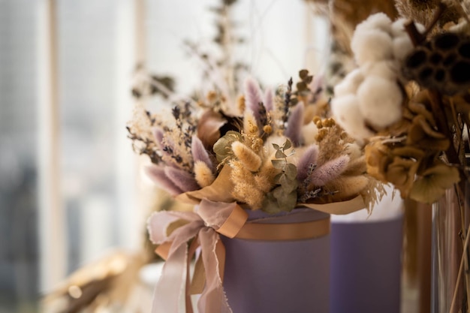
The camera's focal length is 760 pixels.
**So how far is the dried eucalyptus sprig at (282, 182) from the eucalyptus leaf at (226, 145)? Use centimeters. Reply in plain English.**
Somewhere around 6.0 cm.

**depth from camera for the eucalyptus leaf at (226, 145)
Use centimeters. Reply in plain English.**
It's about 68.0 cm away.

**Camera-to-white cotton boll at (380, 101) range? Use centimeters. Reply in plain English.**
Around 57.8 cm.

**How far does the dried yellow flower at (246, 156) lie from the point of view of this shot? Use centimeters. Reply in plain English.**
About 65.4 cm from the camera.

